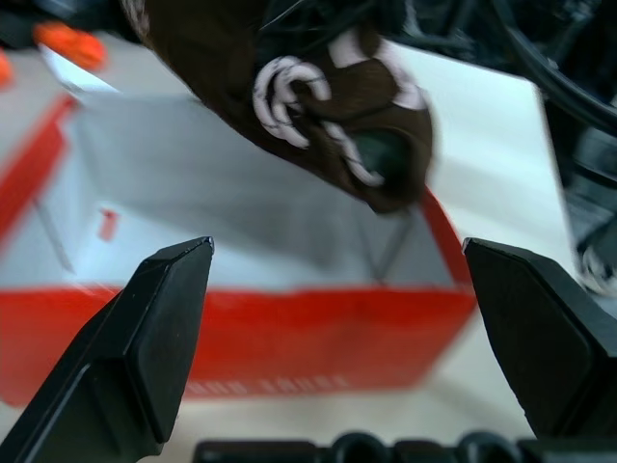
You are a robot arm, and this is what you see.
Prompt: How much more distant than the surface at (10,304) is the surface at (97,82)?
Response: 9.3 cm.

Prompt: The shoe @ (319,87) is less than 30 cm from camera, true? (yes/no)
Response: Yes.

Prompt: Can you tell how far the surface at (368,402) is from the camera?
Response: 17.5 cm.

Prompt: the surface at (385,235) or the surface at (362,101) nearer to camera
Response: The surface at (362,101).

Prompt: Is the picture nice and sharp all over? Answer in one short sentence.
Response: No, much of the scene beyond the gripper is blurry.

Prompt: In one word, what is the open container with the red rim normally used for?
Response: Storage

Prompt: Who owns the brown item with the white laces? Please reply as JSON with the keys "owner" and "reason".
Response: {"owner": null, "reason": "The photo doesn't show who owns it."}

